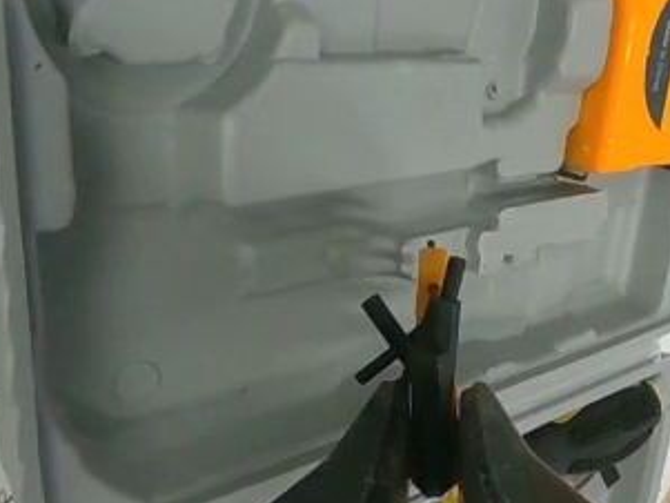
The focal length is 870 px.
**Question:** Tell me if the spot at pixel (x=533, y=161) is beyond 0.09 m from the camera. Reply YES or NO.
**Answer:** YES

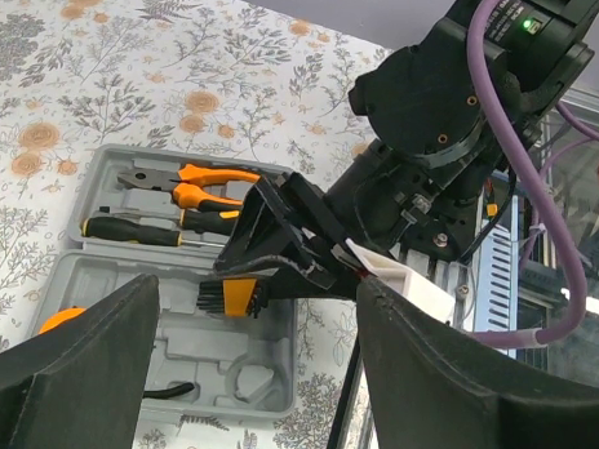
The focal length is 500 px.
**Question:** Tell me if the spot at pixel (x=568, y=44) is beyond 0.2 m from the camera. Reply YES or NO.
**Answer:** YES

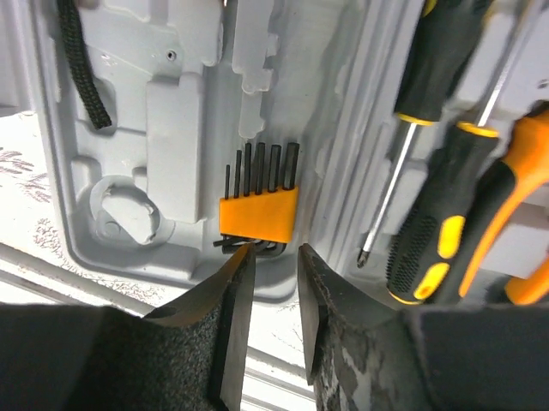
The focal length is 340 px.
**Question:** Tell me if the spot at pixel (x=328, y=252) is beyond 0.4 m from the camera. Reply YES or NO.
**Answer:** NO

